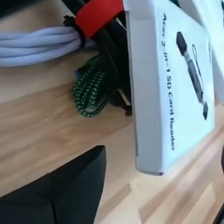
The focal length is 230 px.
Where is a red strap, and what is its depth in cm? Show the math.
Location: (100, 11)
Edge pixels: (90, 1), (108, 22)
Apparent span = sqrt((108 - 90)^2 + (22 - 1)^2) = 28 px
True span: about 1.4 cm
Distance = focal length * true span / apparent span = 230 * 1.4 / 28 = 11.5 cm
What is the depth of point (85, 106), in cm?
14.9
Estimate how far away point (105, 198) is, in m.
0.176
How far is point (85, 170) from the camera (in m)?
0.077
